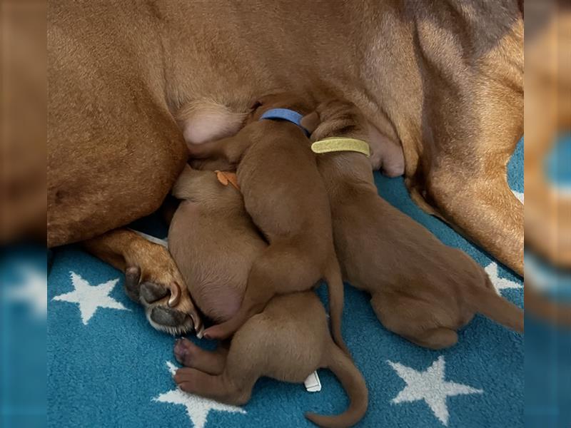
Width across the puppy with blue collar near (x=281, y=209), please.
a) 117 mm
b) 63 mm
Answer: b
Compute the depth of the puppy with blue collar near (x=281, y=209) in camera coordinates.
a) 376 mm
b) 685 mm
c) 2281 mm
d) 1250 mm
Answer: b
